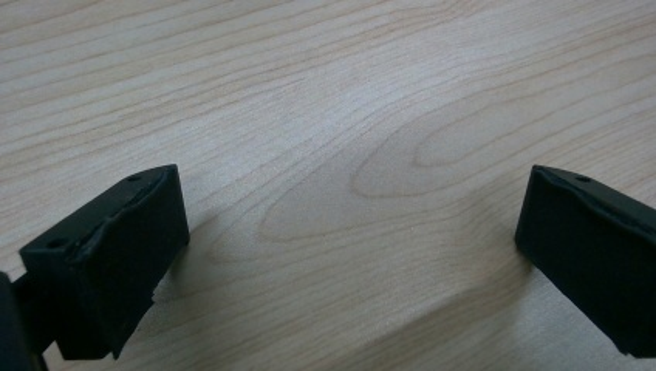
Q1. What is the Euclidean distance between the point at 263,325 and the point at 67,159, in cm? Roughly is fine.
A1. 8 cm

Q2. Compute the depth of the point at 621,330 in camera coordinates. I need it in cm. Roughly is fine.
A2. 6 cm

Q3. depth of the point at 101,158
I need it in cm. Roughly is fine.
A3. 10 cm

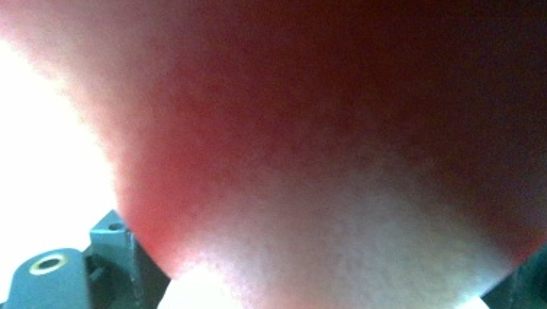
Q4. What is the Euclidean distance between the point at 494,298 and the point at 99,270, in cm? Roughly is fine.
A4. 10 cm

Q5. Compute the depth of the point at 494,298 in camera coordinates. I need it in cm. Roughly is fine.
A5. 8 cm

Q6. depth of the point at 93,260
I need it in cm. Roughly is fine.
A6. 7 cm

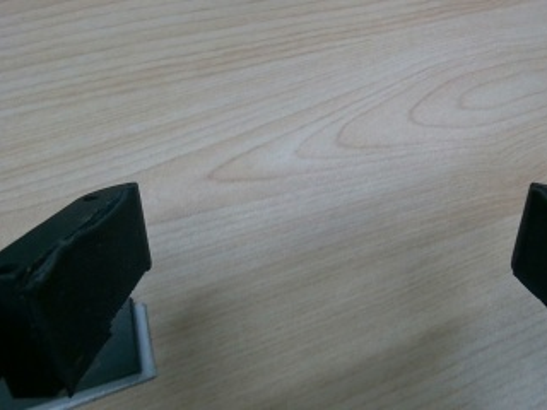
Q7. What is the Euclidean distance between the point at 180,147 and the point at 491,50, in cm? Roughly is fine.
A7. 14 cm

Q8. Compute the depth of the point at 510,313 in camera coordinates. I need it in cm. Roughly is fine.
A8. 10 cm

Q9. depth of the point at 279,277
I need it in cm. Roughly is fine.
A9. 11 cm

